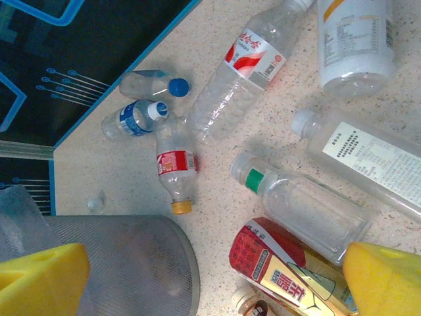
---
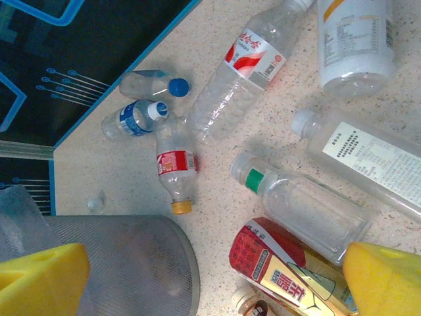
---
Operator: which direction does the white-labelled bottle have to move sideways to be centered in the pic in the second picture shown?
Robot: left
